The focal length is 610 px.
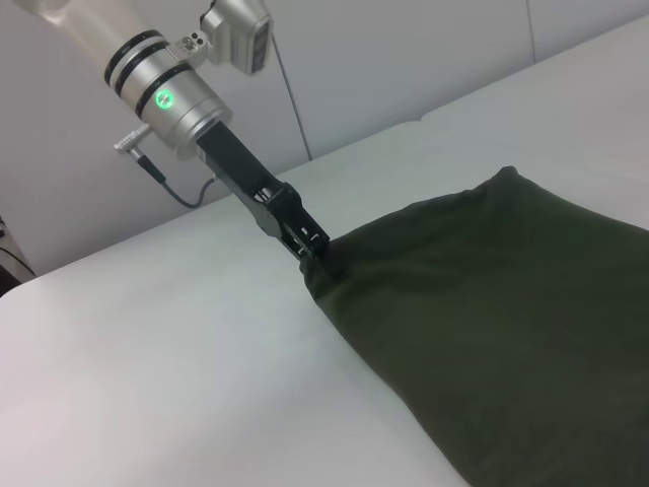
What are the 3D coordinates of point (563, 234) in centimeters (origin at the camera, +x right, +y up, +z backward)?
(19.4, 0.9, -51.5)

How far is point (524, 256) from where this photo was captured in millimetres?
502

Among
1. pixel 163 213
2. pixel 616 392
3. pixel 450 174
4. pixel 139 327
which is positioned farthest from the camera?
pixel 163 213

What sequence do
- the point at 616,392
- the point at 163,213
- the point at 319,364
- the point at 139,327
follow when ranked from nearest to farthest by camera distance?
the point at 616,392 → the point at 319,364 → the point at 139,327 → the point at 163,213

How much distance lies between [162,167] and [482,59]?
1.656ft

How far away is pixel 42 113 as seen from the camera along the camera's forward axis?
745 mm

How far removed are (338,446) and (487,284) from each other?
18.2 cm

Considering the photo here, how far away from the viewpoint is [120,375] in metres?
0.52

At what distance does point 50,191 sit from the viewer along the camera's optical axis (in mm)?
785

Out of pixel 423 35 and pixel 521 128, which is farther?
pixel 423 35

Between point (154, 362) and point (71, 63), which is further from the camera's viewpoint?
point (71, 63)

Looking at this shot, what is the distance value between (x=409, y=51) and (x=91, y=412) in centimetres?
65.3

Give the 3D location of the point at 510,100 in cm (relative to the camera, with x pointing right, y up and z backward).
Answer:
(24.9, 20.0, -85.1)

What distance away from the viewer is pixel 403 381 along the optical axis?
400mm

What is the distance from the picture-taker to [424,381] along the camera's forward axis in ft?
1.29

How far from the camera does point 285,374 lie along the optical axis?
0.46 meters

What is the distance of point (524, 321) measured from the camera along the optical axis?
425 millimetres

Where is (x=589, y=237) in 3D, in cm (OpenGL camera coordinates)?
(20.9, 0.7, -50.0)

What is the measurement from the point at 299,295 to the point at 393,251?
3.71 inches

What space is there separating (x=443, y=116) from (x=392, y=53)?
116mm

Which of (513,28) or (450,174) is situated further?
(513,28)

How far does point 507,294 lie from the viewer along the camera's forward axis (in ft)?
1.51

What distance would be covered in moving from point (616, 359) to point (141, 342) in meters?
0.39
